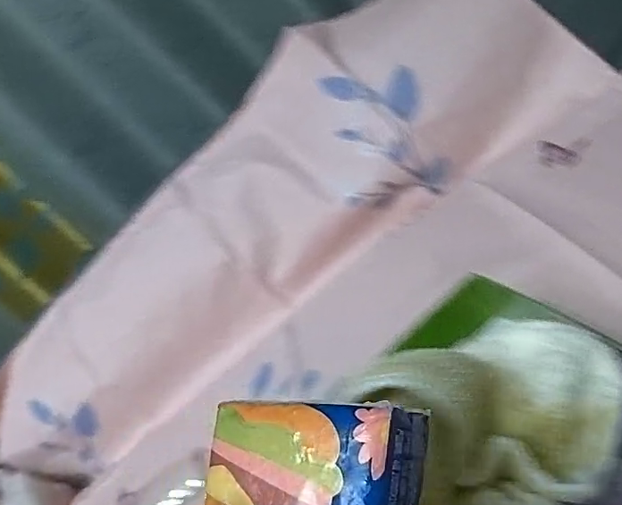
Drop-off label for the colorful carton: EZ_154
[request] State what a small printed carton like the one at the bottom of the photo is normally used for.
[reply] holding or packaging a product
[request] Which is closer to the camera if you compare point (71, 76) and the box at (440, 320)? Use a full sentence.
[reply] Between point (71, 76) and the box at (440, 320), the one more in the foreground is the box at (440, 320).
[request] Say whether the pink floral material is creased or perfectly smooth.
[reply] creased
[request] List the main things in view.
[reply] pink floral sheet, colorful box, cream cloth-like item, green flat item
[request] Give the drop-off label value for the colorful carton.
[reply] EZ_154
